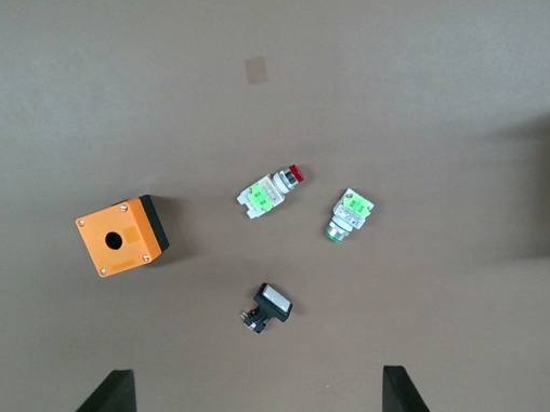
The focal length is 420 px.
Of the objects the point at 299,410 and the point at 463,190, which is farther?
the point at 299,410

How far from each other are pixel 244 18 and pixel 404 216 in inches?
12.14

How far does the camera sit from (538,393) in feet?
1.819

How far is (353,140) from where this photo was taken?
0.513 m

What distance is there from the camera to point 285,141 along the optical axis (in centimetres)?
52.1

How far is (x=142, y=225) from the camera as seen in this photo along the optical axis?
510 mm

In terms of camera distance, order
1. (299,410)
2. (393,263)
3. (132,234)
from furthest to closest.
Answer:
(299,410), (393,263), (132,234)

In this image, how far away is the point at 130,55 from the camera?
0.519 meters

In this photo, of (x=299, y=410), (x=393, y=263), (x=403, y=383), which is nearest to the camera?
(x=403, y=383)

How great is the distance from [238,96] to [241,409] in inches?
17.26

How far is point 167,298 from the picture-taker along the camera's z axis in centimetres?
57.9

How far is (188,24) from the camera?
50.6cm

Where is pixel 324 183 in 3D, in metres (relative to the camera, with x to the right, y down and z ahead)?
(0.062, -0.028, 0.527)

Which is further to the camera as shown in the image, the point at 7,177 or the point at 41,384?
the point at 41,384

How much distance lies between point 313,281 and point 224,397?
0.728 ft

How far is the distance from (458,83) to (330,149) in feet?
0.550

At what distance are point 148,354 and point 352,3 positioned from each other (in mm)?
533

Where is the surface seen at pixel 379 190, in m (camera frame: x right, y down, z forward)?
(0.131, -0.019, 0.522)

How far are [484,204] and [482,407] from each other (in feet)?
0.952

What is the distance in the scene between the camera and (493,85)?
0.486 meters

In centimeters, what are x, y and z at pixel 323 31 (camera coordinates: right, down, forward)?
(5.6, -20.3, 49.3)

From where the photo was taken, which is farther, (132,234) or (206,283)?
(206,283)

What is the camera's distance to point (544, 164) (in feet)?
1.630
